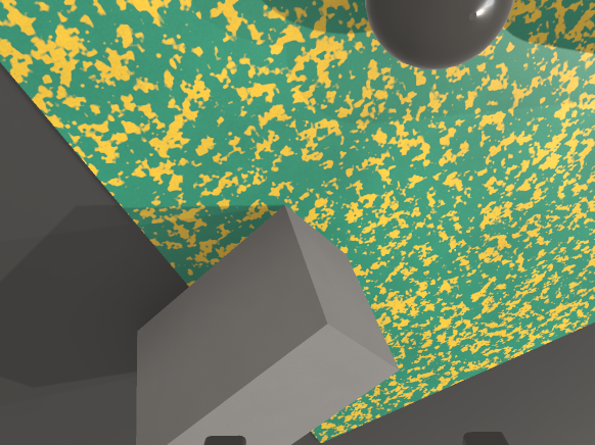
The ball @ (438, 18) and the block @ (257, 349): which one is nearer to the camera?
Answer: ball
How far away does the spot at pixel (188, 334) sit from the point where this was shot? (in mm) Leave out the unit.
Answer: 212
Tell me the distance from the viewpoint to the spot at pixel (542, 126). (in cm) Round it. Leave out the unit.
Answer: 22
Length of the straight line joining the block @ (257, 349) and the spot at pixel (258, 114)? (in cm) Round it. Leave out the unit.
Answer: 8
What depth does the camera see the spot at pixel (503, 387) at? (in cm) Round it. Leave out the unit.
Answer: 36
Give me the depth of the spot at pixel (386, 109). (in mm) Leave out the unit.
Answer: 199
